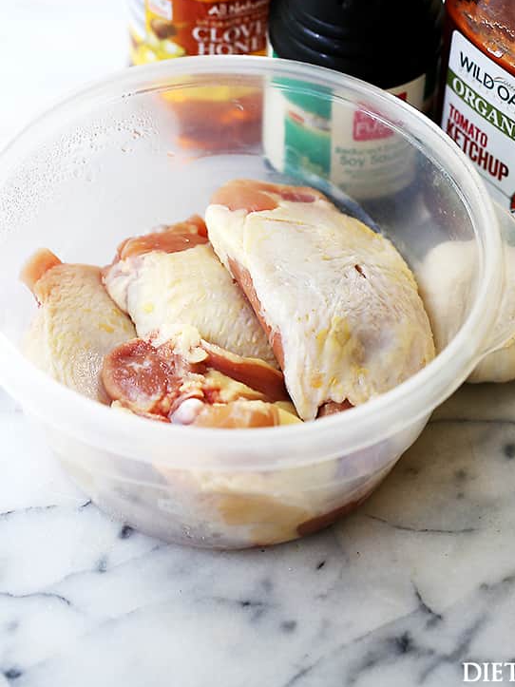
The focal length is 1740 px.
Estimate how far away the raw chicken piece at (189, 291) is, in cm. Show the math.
Edge pixels: (190, 219), (274, 367)
True size ≈ 5.9 cm
Apparent size = √((274 − 190)² + (367 − 219)²) = 170 px
Distance = focal length × true size / apparent size = 1740 × 5.9 / 170 = 60.4 cm
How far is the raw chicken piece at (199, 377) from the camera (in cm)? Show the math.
Edge pixels: (100, 376), (292, 408)
True size ≈ 6.4 cm
Apparent size = √((292 − 100)² + (408 − 376)²) = 195 px
Distance = focal length × true size / apparent size = 1740 × 6.4 / 195 = 57.1 cm
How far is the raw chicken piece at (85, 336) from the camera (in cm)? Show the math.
Edge pixels: (85, 264), (85, 396)
True size ≈ 4.6 cm
Apparent size = 396 − 264 = 132 px
Distance = focal length × true size / apparent size = 1740 × 4.6 / 132 = 60.6 cm
